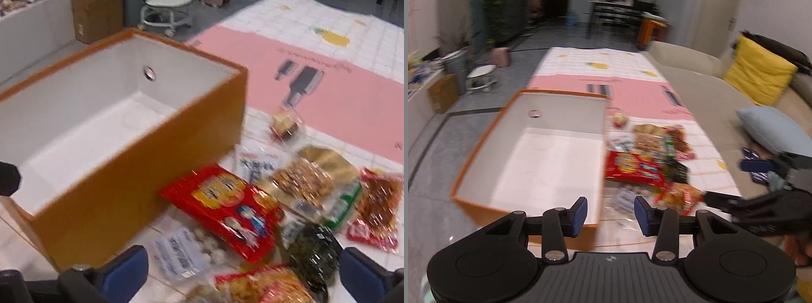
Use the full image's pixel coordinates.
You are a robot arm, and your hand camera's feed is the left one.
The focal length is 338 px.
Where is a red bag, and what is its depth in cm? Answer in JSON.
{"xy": [226, 212], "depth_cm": 32.5}
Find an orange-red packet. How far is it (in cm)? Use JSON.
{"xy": [273, 295], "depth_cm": 25.2}
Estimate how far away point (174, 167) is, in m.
0.34
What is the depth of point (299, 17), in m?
0.88
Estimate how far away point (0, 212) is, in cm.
33.2
